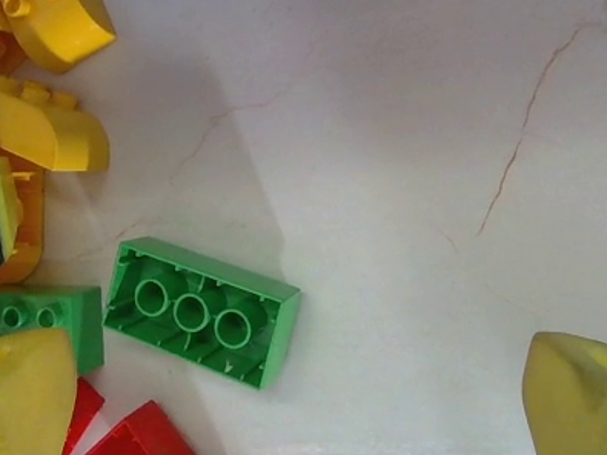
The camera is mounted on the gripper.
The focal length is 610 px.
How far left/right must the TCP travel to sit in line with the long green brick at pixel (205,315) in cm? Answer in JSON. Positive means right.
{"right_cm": -3.2}

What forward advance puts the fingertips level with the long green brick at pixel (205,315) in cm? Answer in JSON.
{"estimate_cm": 8.7}

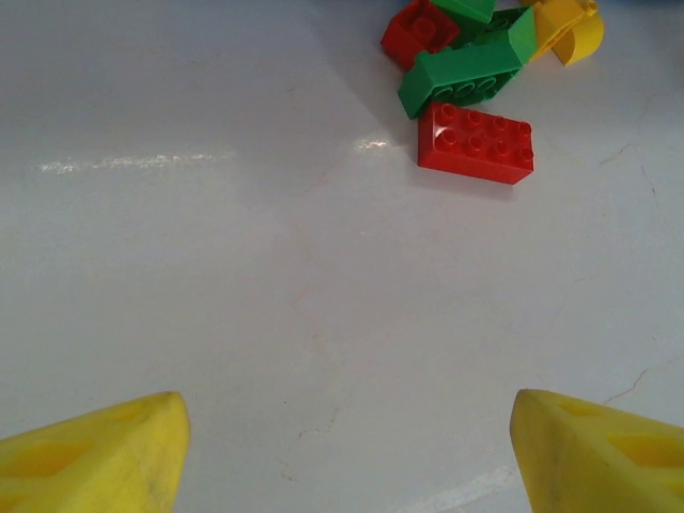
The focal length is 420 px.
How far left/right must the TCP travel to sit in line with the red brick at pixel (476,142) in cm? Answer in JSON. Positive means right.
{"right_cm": 7.0}

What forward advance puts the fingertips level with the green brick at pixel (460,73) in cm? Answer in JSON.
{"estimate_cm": 17.6}

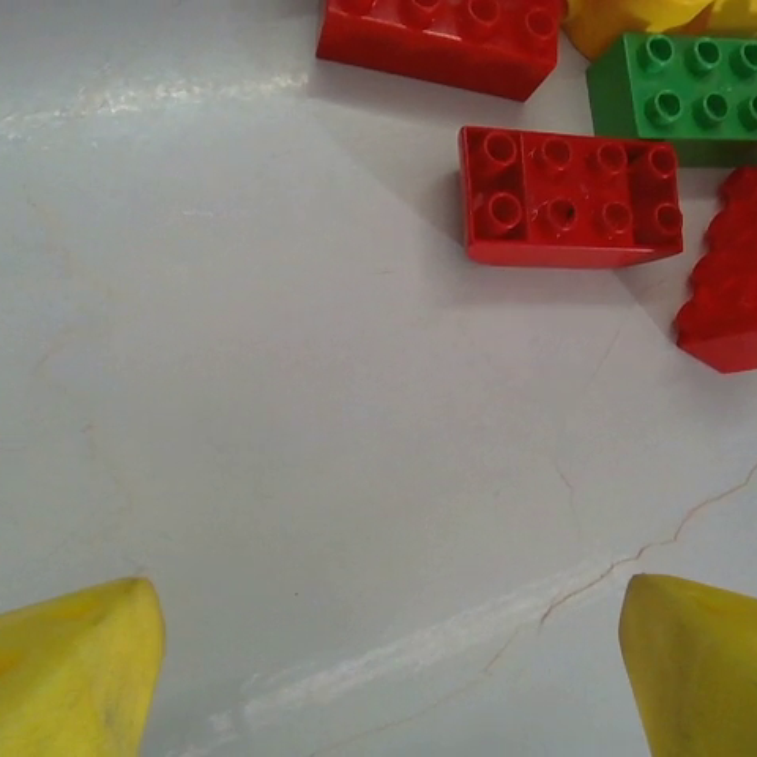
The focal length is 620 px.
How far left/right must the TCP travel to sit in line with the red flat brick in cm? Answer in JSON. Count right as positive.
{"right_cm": 4.7}

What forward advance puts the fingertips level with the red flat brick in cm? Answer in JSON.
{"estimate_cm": 9.8}

